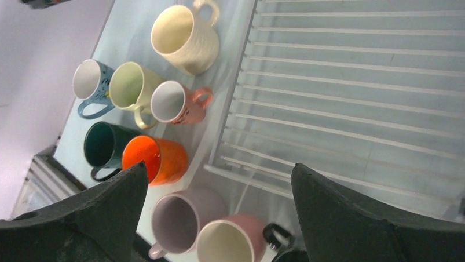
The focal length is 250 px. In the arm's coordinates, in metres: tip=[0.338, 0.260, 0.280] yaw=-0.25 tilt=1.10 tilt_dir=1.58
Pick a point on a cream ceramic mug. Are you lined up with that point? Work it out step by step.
Cream ceramic mug: at (182, 53)
Spot straight below the gripper: (300, 172)
Offset right in the picture ≈ -0.167 m
Offset up in the picture ≈ 0.198 m
Picture right, in the arm's axes = (cos(yaw), sin(yaw)) = (cos(-0.25), sin(-0.25)) = (0.969, -0.247)
Picture up, in the arm's axes = (-sin(yaw), cos(yaw)) = (0.247, 0.969)
Move = offset right × picture right + offset up × picture up = -0.167 × (0.969, -0.247) + 0.198 × (0.247, 0.969) = (-0.113, 0.233) m
New position = tip + move = (0.338, 0.260) + (-0.113, 0.233) = (0.225, 0.493) m
Distance to move = √((-0.113)² + 0.233²) = 0.259 m
Lined up (within 0.02 m)? 0.259 ≥ 0.02, so no
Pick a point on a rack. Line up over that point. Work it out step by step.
Rack: at (346, 95)
Spot straight below the gripper: (300, 172)
Offset right in the picture ≈ 0.072 m
Offset up in the picture ≈ 0.112 m
Picture right, in the arm's axes = (cos(yaw), sin(yaw)) = (cos(-0.25), sin(-0.25)) = (0.969, -0.247)
Picture up, in the arm's axes = (-sin(yaw), cos(yaw)) = (0.247, 0.969)
Move = offset right × picture right + offset up × picture up = 0.072 × (0.969, -0.247) + 0.112 × (0.247, 0.969) = (0.097, 0.091) m
New position = tip + move = (0.338, 0.260) + (0.097, 0.091) = (0.435, 0.351) m
Distance to move = √(0.097² + 0.091²) = 0.133 m
Already lined up (within 0.02 m)? 0.133 ≥ 0.02, so no
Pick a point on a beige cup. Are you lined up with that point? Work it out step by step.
Beige cup: at (135, 81)
Spot straight below the gripper: (300, 172)
Offset right in the picture ≈ -0.290 m
Offset up in the picture ≈ 0.177 m
Picture right, in the arm's axes = (cos(yaw), sin(yaw)) = (cos(-0.25), sin(-0.25)) = (0.969, -0.247)
Picture up, in the arm's axes = (-sin(yaw), cos(yaw)) = (0.247, 0.969)
Move = offset right × picture right + offset up × picture up = -0.290 × (0.969, -0.247) + 0.177 × (0.247, 0.969) = (-0.237, 0.243) m
New position = tip + move = (0.338, 0.260) + (-0.237, 0.243) = (0.101, 0.503) m
Distance to move = √((-0.237)² + 0.243²) = 0.339 m
Lined up (within 0.02 m)? 0.339 ≥ 0.02, so no
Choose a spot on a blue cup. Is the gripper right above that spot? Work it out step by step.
Blue cup: at (94, 72)
Spot straight below the gripper: (300, 172)
Offset right in the picture ≈ -0.358 m
Offset up in the picture ≈ 0.193 m
Picture right, in the arm's axes = (cos(yaw), sin(yaw)) = (cos(-0.25), sin(-0.25)) = (0.969, -0.247)
Picture up, in the arm's axes = (-sin(yaw), cos(yaw)) = (0.247, 0.969)
Move = offset right × picture right + offset up × picture up = -0.358 × (0.969, -0.247) + 0.193 × (0.247, 0.969) = (-0.299, 0.275) m
New position = tip + move = (0.338, 0.260) + (-0.299, 0.275) = (0.039, 0.535) m
Distance to move = √((-0.299)² + 0.275²) = 0.406 m
Lined up (within 0.02 m)? 0.406 ≥ 0.02, so no
